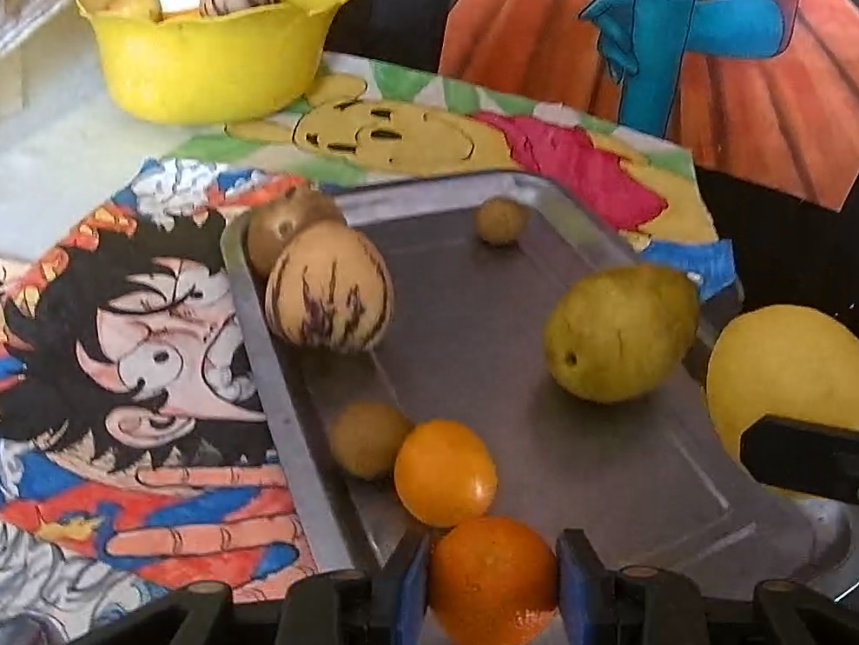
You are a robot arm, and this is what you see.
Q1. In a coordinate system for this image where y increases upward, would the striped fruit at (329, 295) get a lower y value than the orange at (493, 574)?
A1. no

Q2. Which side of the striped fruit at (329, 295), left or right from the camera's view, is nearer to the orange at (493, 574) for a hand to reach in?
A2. right

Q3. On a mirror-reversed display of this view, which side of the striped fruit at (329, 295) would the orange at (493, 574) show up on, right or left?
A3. left

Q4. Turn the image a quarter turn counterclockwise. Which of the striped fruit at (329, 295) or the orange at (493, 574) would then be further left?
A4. the striped fruit

